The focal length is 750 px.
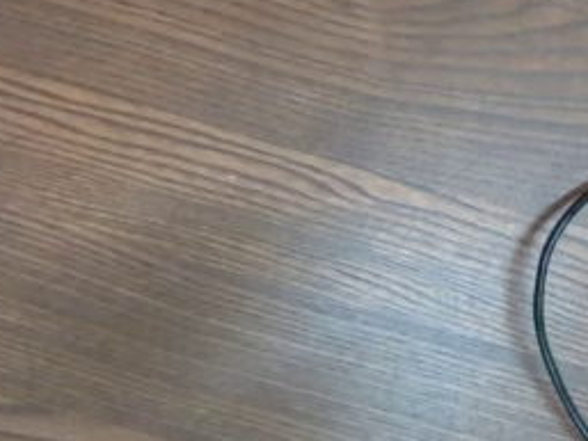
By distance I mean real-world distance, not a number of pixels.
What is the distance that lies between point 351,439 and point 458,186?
0.481 feet

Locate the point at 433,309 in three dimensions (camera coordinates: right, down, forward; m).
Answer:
(0.075, 0.048, 0.388)

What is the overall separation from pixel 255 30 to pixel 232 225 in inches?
4.19

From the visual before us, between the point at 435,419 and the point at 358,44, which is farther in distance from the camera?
the point at 358,44

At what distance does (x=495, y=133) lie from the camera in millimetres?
403

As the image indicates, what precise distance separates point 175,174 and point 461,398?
191mm

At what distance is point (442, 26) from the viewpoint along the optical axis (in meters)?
0.412

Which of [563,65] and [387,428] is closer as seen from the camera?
[387,428]

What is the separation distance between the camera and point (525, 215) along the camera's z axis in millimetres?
396

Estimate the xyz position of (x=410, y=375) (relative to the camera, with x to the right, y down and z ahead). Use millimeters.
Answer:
(62, 82, 383)

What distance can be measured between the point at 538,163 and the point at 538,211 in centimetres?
2.7

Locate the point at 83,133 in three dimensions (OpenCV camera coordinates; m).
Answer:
(-0.108, -0.044, 0.404)

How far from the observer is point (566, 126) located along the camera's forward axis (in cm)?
40.3

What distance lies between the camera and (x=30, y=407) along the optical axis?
382mm

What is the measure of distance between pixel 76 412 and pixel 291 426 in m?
0.108

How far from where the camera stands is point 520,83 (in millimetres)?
407

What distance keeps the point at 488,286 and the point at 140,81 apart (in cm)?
21.4

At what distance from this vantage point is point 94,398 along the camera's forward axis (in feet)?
1.256

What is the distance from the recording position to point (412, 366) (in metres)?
0.384

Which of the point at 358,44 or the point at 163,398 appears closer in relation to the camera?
the point at 163,398

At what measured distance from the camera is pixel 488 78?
408mm
